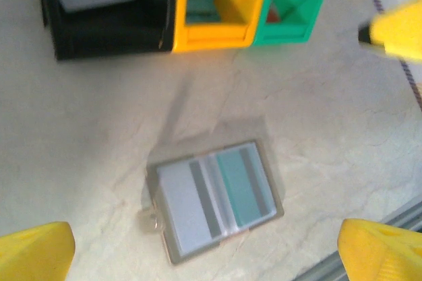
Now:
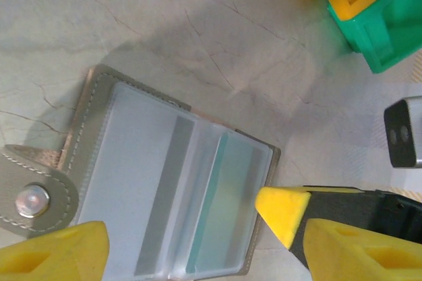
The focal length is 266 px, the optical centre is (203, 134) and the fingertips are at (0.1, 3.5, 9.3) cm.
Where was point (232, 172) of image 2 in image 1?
[233, 169]
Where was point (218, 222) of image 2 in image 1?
[242, 196]
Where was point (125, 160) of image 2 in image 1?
[178, 195]
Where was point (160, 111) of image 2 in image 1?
[180, 167]
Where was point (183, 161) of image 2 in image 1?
[204, 180]
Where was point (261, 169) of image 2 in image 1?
[253, 156]
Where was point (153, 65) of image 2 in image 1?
[165, 151]
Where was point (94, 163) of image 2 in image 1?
[167, 203]
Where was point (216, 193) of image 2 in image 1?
[231, 185]
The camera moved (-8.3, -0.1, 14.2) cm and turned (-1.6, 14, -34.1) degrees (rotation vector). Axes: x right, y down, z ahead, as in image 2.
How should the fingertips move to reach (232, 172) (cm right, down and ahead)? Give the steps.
Match in image 1: (233, 169)
Lens distortion: small
Without the rotation = (233, 169) rotated by (1.6, -14, 34.1) degrees = (149, 154)
Disparity in x = 149 - 232 = -83 px
Pixels from centre = 149 - 203 = -54 px
Depth = (focal length * move right - pixels from centre * move ahead) / disparity = (266 * (-8.3) - (-54) * 14.2) / (-83) = (-2207.8 - (-766.8)) / (-83) = -1441 / (-83) = 17.4 cm
Right of the camera = (x - centre x) * depth / focal length = (232 - 203) * 17.4 / 266 = 1.9 cm
Down from the camera = (y - centre y) * depth / focal length = (172 - 134) * 17.4 / 266 = 2.5 cm
Offset = (right, down, depth) - fingertips = (1.9, 2.5, 17.4) - (0.1, 3.5, 9.3) = (1.8, -1.0, 8.1) cm
Is that point where the fingertips would close? no
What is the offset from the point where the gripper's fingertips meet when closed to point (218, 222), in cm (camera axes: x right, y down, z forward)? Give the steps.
Match in image 1: (242, 196)
Lens distortion: small
Without the rotation = (242, 196) rotated by (1.6, -14, 34.1) degrees = (141, 182)
Disparity in x = 141 - 218 = -77 px
Pixels from centre = 141 - 203 = -62 px
Depth = (focal length * move right - pixels from centre * move ahead) / disparity = (266 * (-8.3) - (-62) * 14.2) / (-77) = (-2207.8 - (-880.4)) / (-77) = -1327.4 / (-77) = 17.2 cm
Right of the camera = (x - centre x) * depth / focal length = (218 - 203) * 17.2 / 266 = 1.0 cm
Down from the camera = (y - centre y) * depth / focal length = (222 - 134) * 17.2 / 266 = 5.7 cm
Offset = (right, down, depth) - fingertips = (1.0, 5.7, 17.2) - (0.1, 3.5, 9.3) = (0.9, 2.2, 7.9) cm
Is that point where the fingertips would close? no
